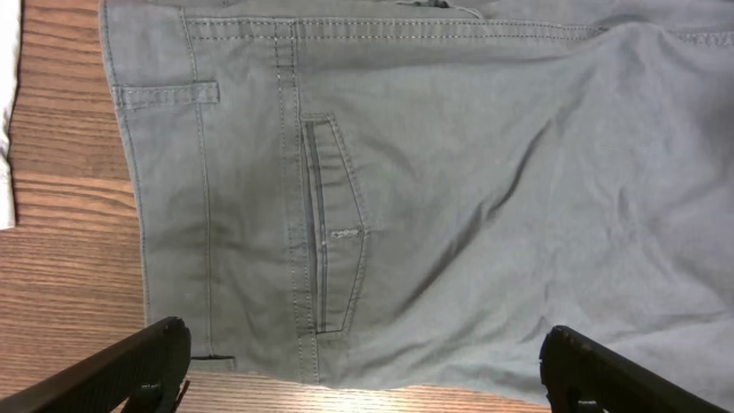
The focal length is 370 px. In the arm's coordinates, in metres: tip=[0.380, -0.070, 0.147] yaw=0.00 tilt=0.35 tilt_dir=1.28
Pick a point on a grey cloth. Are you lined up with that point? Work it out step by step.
Grey cloth: at (431, 177)
Where the gripper would land: (343, 230)
Offset right in the image: about 0.057 m
Offset up in the image: about 0.036 m
Image right, in the arm's axes = (cos(yaw), sin(yaw)) = (cos(0.00), sin(0.00)) = (1.000, 0.000)
Image up, in the arm's axes = (-sin(yaw), cos(yaw)) = (0.000, 1.000)
Move = offset right * image right + offset up * image up = 0.057 * (1.000, 0.000) + 0.036 * (0.000, 1.000) = (0.057, 0.036) m
New position = tip + move = (0.380, -0.070) + (0.057, 0.036) = (0.437, -0.034) m
Length of the move = sqrt(0.057^2 + 0.036^2) = 0.067 m
Lined up (within 0.02 m)? 0.067 >= 0.02, so no
